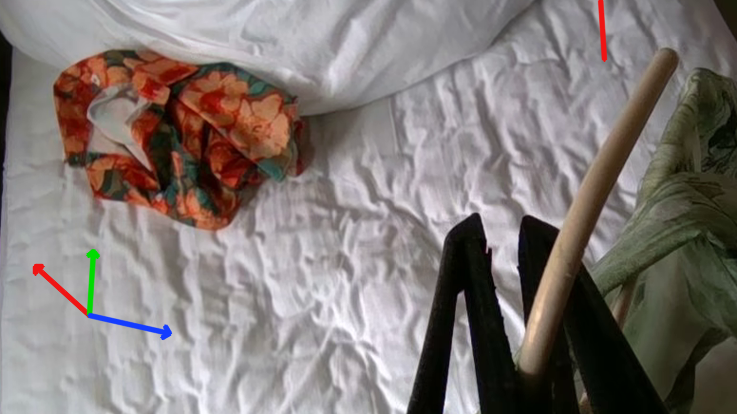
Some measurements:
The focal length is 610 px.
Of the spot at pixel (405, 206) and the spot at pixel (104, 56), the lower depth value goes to the spot at pixel (405, 206).
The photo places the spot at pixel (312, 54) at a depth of 0.87 meters.
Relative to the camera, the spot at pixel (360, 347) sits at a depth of 0.78 meters.
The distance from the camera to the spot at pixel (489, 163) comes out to 0.83 meters.
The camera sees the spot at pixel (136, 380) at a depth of 0.88 meters.
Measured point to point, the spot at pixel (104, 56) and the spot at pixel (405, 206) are 0.52 meters apart.
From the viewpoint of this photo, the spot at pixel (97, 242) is 1.00 meters away.
